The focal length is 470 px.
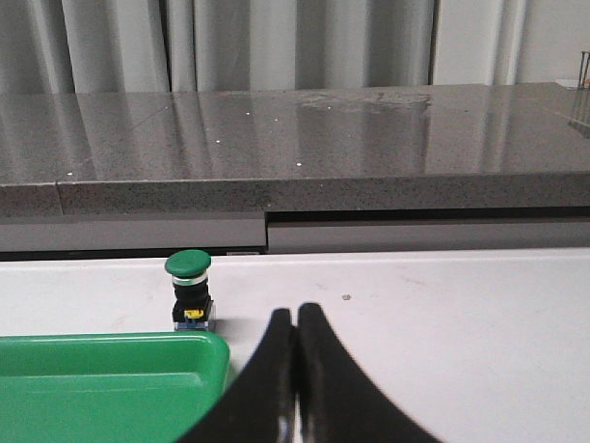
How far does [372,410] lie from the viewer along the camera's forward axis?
0.071m

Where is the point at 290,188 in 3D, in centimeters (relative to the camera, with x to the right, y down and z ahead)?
(-0.5, -3.6, 52.0)

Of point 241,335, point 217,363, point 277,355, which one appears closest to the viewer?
point 277,355

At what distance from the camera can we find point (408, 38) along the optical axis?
41.98 inches

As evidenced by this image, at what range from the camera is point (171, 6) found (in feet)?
3.386

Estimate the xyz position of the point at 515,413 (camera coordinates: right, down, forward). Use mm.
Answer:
(157, 136, 344)

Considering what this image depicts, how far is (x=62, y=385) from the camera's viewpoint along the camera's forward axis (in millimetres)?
378

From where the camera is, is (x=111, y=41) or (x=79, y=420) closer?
(x=79, y=420)

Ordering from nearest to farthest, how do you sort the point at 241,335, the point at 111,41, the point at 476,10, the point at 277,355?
the point at 277,355
the point at 241,335
the point at 476,10
the point at 111,41

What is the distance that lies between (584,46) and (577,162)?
2.145ft

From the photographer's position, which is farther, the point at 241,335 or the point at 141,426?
the point at 241,335

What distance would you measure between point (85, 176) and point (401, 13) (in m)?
0.808

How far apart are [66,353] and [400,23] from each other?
0.966 metres

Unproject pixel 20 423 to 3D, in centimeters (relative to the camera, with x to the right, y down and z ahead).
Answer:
(-19.6, 14.4, 34.4)

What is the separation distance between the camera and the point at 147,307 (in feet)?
1.553

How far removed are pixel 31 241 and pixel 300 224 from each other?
31.7cm

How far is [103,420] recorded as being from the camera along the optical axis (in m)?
0.346

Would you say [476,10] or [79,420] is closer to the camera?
[79,420]

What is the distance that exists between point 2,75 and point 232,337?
1022 millimetres

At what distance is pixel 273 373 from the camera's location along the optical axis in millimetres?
83

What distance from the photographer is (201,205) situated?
0.529m

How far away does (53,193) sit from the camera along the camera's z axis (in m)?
0.522

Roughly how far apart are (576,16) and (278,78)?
0.649 metres
